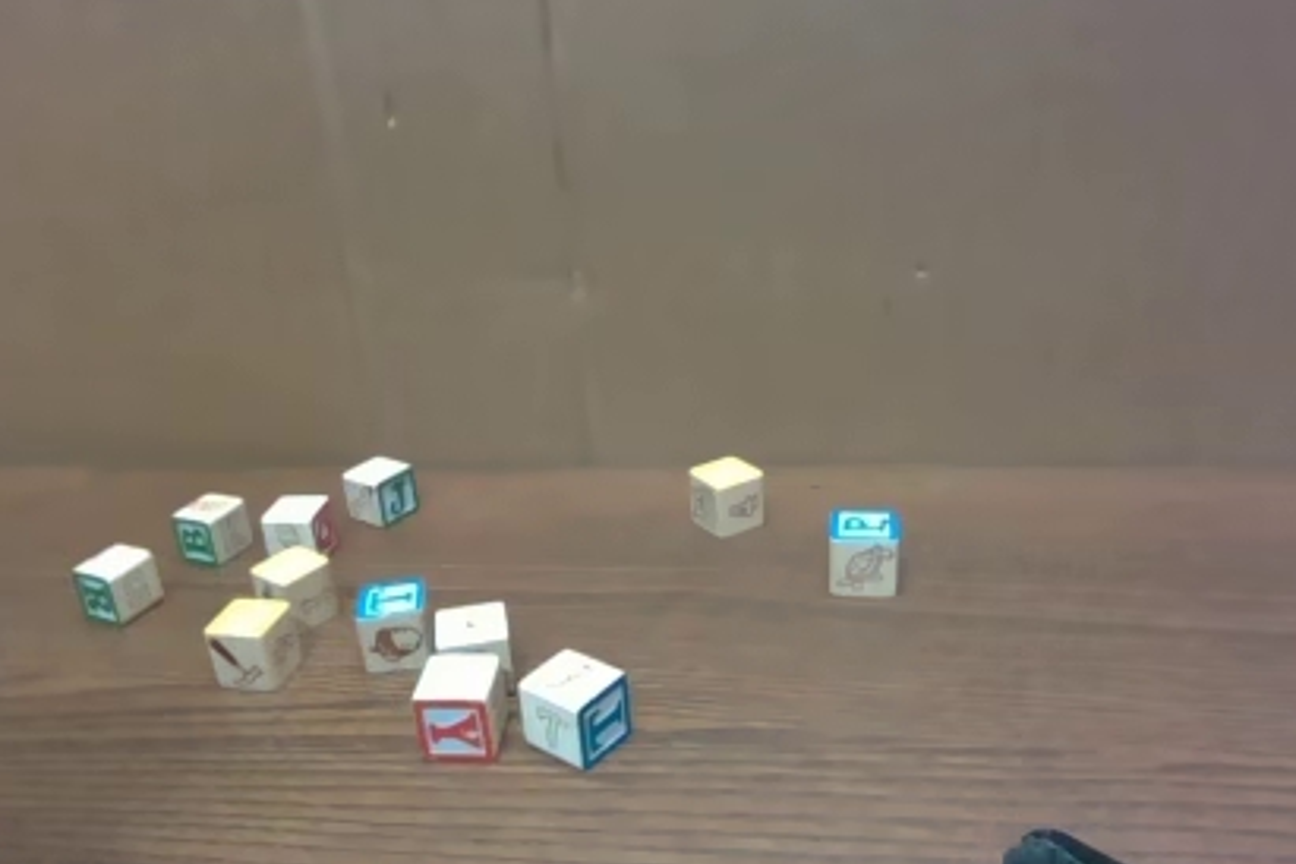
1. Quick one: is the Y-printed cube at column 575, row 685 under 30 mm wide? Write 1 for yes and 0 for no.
0
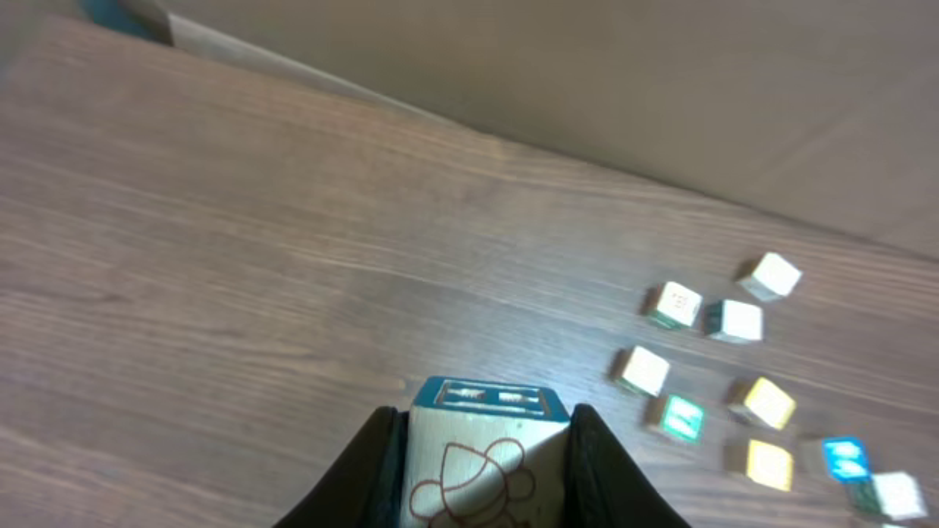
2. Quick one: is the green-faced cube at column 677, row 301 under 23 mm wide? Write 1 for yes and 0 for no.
0
